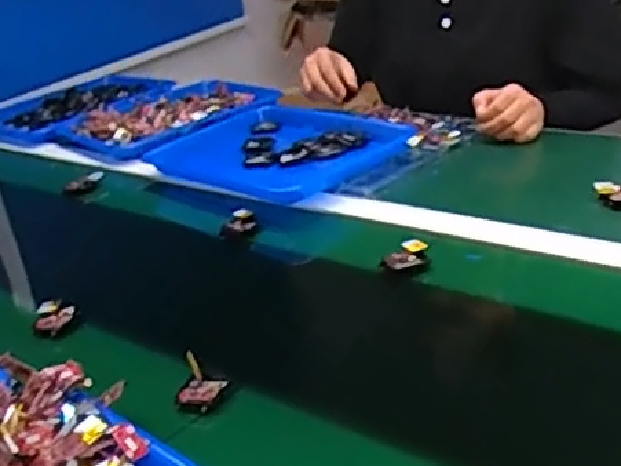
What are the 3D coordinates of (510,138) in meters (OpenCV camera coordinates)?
(0.251, -0.118, 1.024)

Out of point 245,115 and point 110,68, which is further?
point 110,68

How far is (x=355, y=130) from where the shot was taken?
3.562 ft

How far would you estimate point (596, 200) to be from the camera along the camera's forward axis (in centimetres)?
85.2

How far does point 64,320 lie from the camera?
0.796m

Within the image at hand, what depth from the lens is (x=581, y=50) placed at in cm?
111.9

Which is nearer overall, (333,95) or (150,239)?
(150,239)

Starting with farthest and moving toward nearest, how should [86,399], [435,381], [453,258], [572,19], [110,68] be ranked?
1. [110,68]
2. [435,381]
3. [572,19]
4. [453,258]
5. [86,399]

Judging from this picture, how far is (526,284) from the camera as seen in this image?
79.1 cm

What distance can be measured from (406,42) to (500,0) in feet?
0.489

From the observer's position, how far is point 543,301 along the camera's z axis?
0.787m

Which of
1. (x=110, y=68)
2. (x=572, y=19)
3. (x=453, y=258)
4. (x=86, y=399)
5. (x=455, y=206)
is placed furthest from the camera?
(x=110, y=68)

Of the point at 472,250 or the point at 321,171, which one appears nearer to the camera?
the point at 472,250

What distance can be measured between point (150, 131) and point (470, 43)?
492mm

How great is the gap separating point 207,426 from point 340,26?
0.876 meters

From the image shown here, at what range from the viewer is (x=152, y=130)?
1246 mm

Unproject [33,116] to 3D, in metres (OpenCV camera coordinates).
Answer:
(-0.493, -0.208, 1.485)

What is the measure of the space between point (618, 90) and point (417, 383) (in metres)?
0.522

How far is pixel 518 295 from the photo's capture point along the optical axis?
78.9 centimetres

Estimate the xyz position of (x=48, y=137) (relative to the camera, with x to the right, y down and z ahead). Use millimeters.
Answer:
(-429, -157, 1367)

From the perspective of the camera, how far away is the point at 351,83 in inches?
46.21

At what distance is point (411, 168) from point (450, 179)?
5.1 centimetres

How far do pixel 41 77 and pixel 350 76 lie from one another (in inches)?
43.77
